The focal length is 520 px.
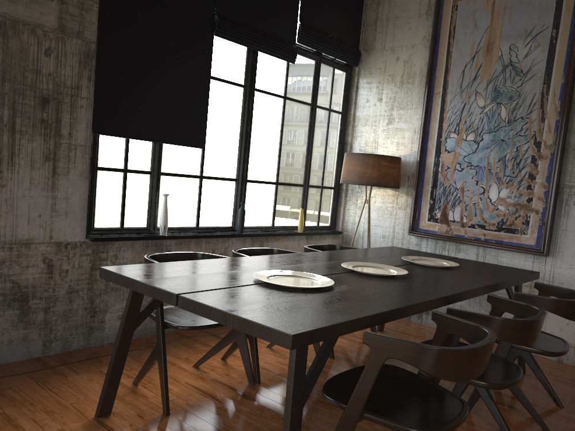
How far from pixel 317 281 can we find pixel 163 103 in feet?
8.26

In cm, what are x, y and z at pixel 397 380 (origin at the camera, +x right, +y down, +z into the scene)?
(62, 93, 288)

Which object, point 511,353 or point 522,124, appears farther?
point 522,124

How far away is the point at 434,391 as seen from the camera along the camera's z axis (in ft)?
9.23

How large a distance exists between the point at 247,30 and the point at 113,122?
6.15ft

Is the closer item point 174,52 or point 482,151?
point 174,52

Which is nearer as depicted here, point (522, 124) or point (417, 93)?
point (522, 124)

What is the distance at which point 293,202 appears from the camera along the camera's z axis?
21.8 feet

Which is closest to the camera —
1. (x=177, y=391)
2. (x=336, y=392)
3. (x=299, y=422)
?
(x=299, y=422)

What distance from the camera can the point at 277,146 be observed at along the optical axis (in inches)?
247

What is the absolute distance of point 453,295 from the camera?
3.46 metres

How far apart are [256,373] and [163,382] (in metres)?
0.90

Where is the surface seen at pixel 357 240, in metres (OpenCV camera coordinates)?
(0.98, 0.35, 7.18)

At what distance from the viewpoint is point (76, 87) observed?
167 inches

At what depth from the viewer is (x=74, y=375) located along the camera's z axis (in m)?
3.96

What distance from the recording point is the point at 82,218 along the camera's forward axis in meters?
4.41

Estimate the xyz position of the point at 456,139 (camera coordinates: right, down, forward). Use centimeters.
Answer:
(202, -91, 621)

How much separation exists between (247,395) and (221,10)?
147 inches

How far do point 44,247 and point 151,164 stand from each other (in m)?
1.27

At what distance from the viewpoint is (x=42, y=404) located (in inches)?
135

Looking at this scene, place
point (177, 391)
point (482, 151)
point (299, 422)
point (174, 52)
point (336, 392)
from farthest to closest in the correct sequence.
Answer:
point (482, 151) → point (174, 52) → point (177, 391) → point (336, 392) → point (299, 422)

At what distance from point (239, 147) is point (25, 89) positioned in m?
2.37

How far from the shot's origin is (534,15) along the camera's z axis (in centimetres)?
567
